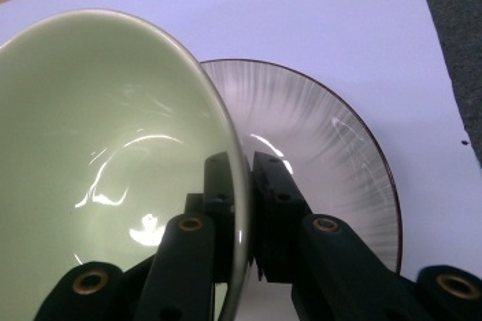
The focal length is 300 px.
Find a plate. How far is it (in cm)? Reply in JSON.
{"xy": [326, 163], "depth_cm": 15.2}
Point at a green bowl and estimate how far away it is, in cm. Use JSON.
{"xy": [73, 170], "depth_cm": 17.8}
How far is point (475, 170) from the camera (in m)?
0.141
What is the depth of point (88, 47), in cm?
12.5
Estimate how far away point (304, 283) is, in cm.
6.9
